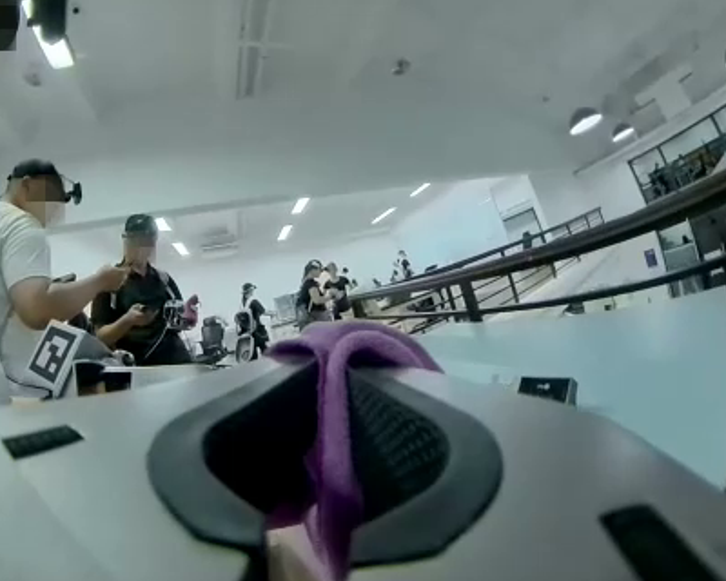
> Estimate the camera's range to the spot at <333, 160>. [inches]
approximately 107 in
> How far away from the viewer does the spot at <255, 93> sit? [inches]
approximately 89 in
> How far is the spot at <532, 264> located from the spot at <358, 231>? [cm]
approximately 521 cm
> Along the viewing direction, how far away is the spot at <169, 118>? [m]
approximately 2.00 m
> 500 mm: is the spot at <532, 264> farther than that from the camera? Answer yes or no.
yes
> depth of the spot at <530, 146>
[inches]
approximately 161 in
